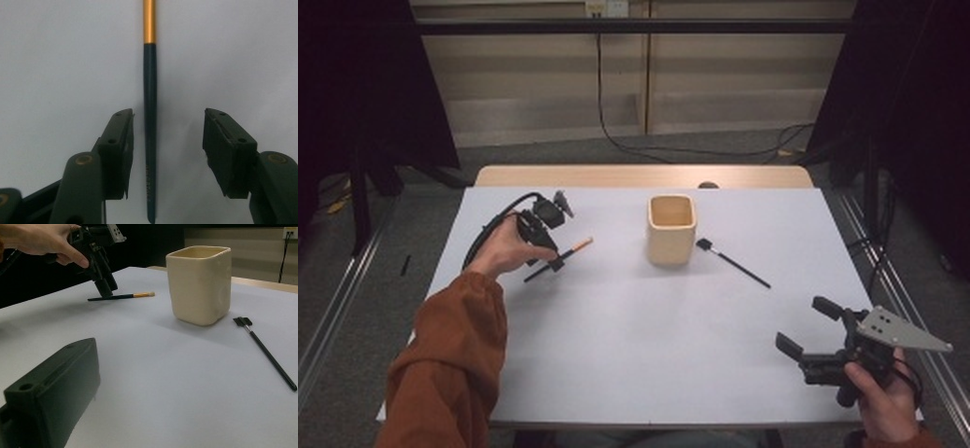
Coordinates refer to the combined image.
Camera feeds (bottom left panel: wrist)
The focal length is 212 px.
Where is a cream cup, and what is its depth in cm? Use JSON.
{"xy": [199, 284], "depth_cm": 30.4}
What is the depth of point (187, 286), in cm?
31.9
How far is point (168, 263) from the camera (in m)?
0.321
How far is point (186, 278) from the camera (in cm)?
31.3
